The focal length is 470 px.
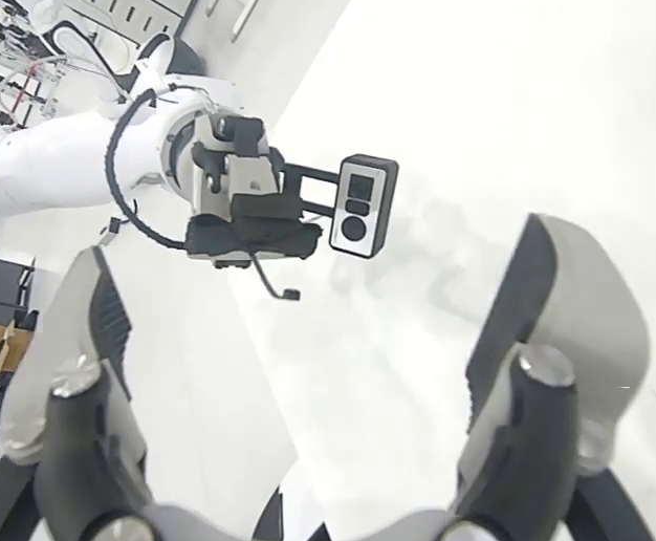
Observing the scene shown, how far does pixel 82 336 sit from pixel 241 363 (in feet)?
5.773

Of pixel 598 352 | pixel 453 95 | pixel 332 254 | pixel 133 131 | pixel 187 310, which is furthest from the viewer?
pixel 187 310

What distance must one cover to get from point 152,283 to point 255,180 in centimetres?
256.5

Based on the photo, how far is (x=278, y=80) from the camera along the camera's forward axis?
209.6 centimetres

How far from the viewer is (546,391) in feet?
0.254

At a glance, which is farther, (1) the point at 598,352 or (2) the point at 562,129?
(2) the point at 562,129

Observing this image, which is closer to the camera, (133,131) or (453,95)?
(133,131)

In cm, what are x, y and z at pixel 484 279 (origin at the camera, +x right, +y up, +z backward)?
(11.3, -0.4, -34.9)

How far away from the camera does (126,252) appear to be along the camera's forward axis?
10.052 feet

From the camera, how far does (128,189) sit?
14.12 inches

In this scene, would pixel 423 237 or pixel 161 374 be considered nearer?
pixel 423 237

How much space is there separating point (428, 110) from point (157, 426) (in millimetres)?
2115

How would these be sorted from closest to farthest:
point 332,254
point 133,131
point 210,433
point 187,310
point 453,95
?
point 133,131 → point 453,95 → point 332,254 → point 210,433 → point 187,310

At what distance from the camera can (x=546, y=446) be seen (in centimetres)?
7.3

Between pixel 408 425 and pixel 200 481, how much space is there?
66.45 inches

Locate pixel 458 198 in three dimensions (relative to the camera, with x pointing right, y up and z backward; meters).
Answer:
(0.104, 0.060, -0.381)

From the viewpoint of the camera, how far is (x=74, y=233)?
159.29 inches

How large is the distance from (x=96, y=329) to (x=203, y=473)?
6.330 ft

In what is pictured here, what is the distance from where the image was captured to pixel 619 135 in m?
0.304

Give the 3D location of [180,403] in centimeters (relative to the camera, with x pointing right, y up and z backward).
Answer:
(-64.9, -56.7, -205.6)

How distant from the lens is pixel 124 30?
3.115m

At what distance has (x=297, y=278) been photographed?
507 millimetres
